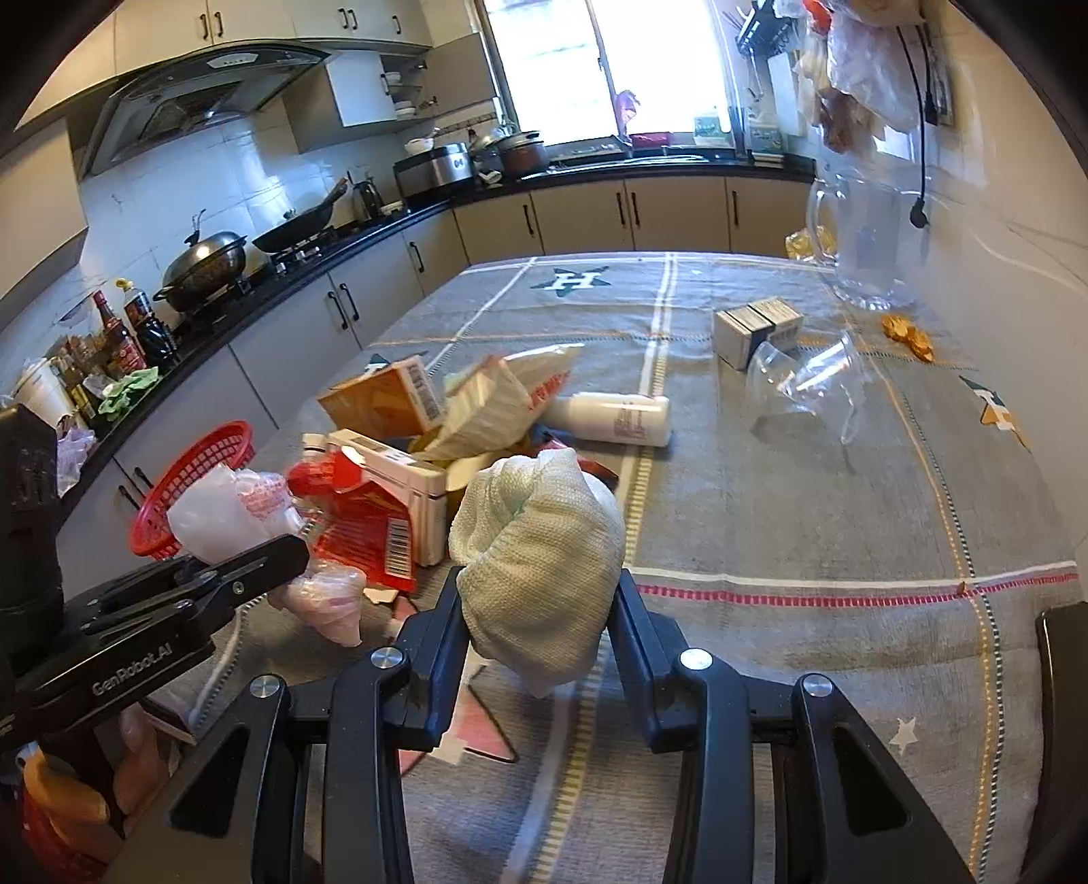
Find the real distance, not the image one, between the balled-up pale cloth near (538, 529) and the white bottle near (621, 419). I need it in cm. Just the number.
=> 16.0
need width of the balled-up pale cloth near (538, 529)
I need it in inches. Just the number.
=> 1.6
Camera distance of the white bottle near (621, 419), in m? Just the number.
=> 0.239
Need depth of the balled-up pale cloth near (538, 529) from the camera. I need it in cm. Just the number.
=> 9.3
